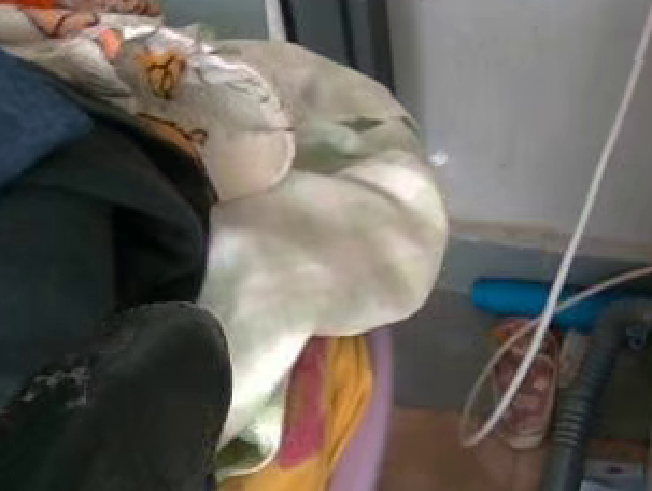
<question>Is the spot at pixel column 513, row 97 less than 45 cm from the camera? Return a boolean.</question>
<answer>False</answer>
<question>Would you say the spot at pixel column 343, row 136 sits under 60 cm away from the camera? Return a boolean.</question>
<answer>True</answer>
<question>How far off is the spot at pixel column 375, row 7 from whoever took this picture?</question>
<answer>83.7 cm</answer>
<question>Depth to the spot at pixel column 551, row 427, please.</question>
<answer>90.0 cm</answer>
<question>Depth estimate for the spot at pixel column 386, row 390, please.</question>
<answer>29.8 cm</answer>
<question>For this image, is the camera closer to the spot at pixel column 547, row 136 or not, when compared with the spot at pixel column 108, row 237? Return a boolean.</question>
<answer>False</answer>
